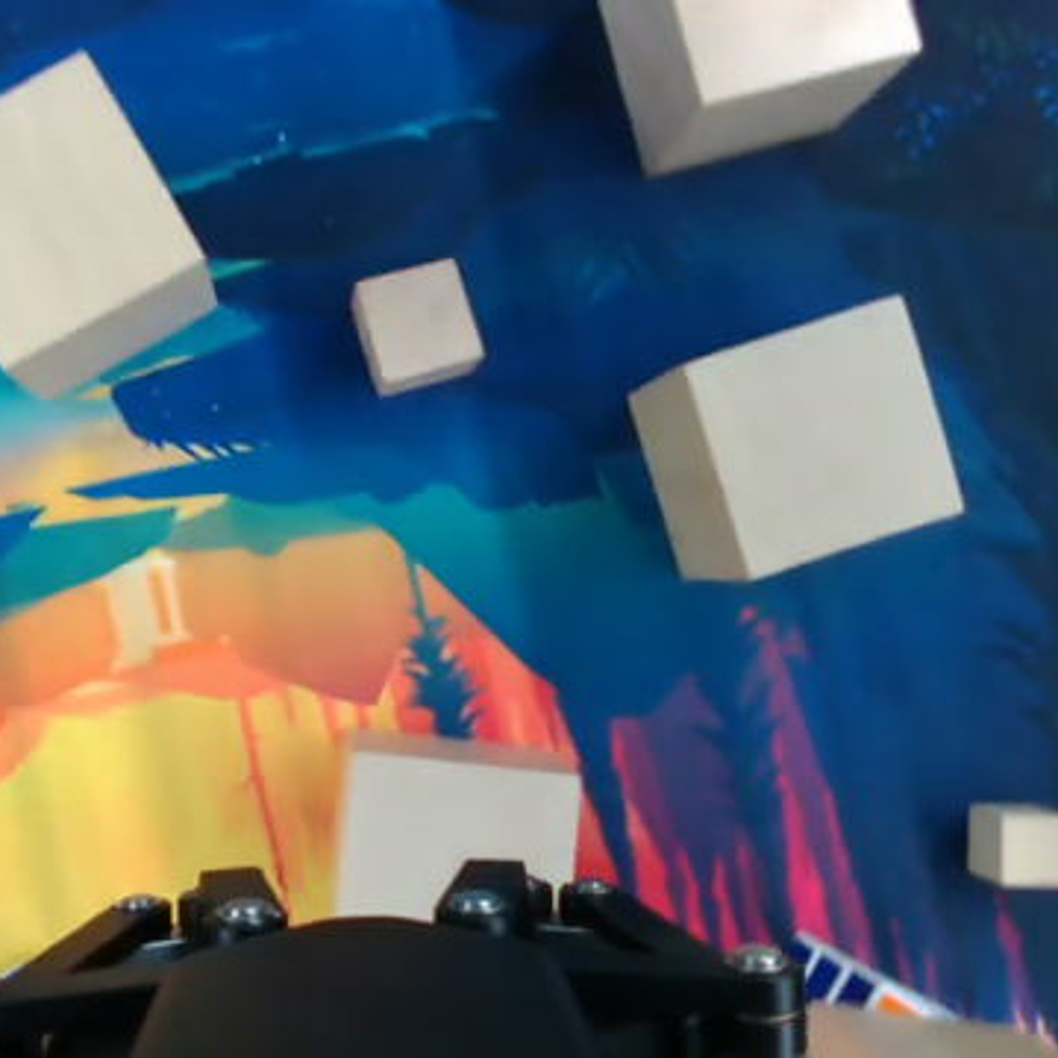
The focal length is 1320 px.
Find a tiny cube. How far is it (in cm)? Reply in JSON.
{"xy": [418, 324], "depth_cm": 36.9}
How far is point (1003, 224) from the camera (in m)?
0.408
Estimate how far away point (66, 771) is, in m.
0.389
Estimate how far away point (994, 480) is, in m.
0.405
